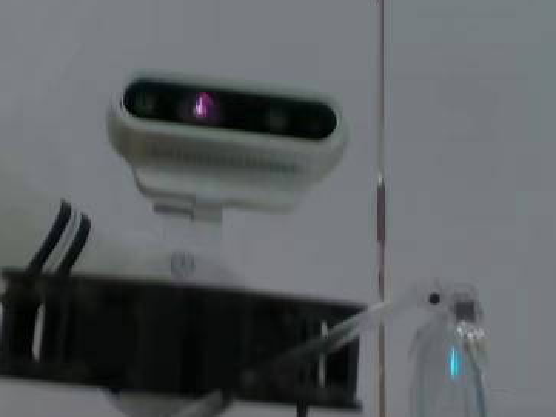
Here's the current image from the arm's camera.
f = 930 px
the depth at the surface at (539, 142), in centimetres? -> Around 73.3cm
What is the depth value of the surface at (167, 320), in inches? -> Around 13.1in
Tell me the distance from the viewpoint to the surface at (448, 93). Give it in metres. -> Around 0.726m
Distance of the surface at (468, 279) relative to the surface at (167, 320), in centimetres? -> Around 47.3cm
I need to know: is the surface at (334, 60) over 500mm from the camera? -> Yes
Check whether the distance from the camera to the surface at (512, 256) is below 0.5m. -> No
